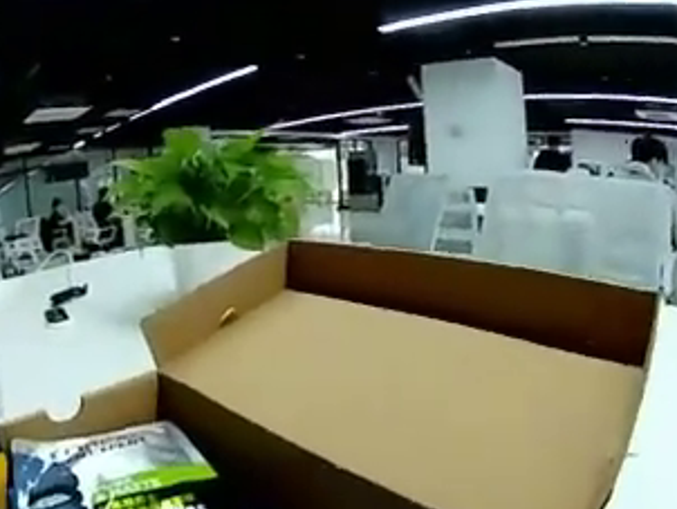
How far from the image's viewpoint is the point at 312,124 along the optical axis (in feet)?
17.28

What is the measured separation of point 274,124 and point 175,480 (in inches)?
212.60

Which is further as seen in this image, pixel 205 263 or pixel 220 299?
pixel 205 263

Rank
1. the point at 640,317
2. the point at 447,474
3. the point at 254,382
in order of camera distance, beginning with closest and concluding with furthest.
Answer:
the point at 447,474 < the point at 640,317 < the point at 254,382

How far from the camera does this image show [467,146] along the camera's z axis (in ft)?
16.92

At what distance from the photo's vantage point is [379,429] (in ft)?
0.71

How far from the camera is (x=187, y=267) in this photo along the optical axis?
2.562 ft

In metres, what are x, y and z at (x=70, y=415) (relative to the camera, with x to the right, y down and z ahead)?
(-0.177, 0.104, 0.262)

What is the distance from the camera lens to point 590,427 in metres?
0.19

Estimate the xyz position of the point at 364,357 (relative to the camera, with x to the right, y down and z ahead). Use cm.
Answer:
(1.6, 6.3, 28.4)

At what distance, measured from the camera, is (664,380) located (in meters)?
0.46

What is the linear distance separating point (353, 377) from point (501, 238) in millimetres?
931

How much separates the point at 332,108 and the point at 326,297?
514.6 centimetres

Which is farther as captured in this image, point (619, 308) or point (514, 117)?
point (514, 117)

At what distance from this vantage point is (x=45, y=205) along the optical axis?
15.534 feet

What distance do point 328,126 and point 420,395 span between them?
17.262 feet

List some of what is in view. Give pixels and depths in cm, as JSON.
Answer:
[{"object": "grey-and-black pouch", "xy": [104, 483], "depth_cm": 21.3}, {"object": "shoe box", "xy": [411, 438], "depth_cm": 20.8}]

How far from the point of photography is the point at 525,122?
203.28 inches
